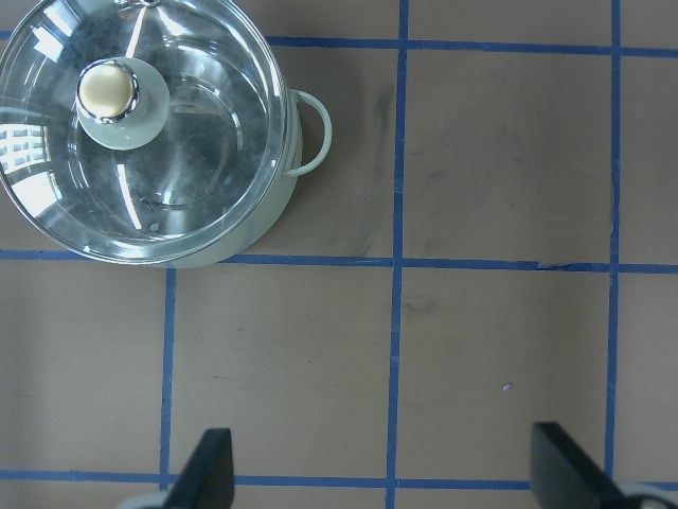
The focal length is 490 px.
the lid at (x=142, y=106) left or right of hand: Left.
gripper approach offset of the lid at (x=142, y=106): 200 mm.
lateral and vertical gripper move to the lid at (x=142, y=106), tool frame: 153 mm to the left and 145 mm up.
